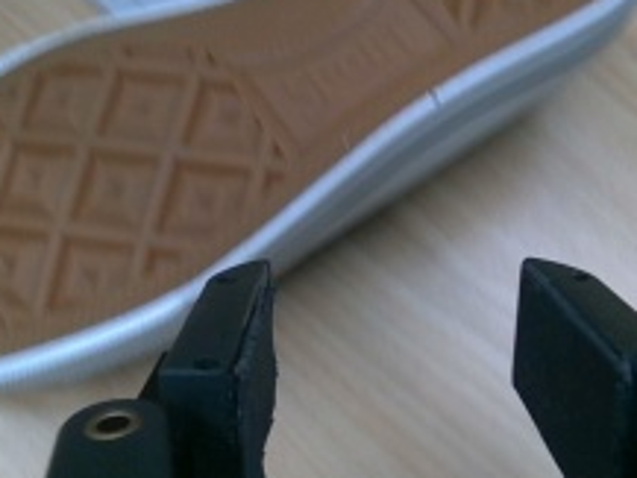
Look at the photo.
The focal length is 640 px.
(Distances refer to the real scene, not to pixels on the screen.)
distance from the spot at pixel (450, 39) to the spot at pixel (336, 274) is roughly 85 millimetres
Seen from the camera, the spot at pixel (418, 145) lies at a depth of 170 millimetres.
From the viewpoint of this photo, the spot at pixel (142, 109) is 175 millimetres away.
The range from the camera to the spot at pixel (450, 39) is 171 millimetres.
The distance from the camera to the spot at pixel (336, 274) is 217 millimetres.
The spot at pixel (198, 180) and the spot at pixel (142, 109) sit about 27 millimetres from each other.
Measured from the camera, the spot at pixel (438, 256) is 219 millimetres away.
